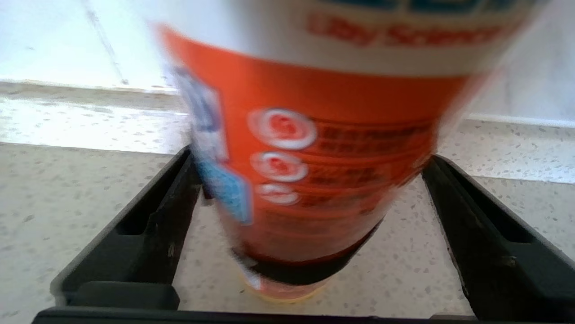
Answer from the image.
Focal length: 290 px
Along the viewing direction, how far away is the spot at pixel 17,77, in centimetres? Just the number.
17.0
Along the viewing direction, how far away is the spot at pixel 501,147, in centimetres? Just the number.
18.7
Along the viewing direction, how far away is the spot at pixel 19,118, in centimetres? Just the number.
17.4
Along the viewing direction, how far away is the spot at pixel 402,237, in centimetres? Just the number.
17.5
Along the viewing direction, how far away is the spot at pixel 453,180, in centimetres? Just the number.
8.6
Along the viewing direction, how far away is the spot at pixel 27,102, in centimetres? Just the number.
16.6
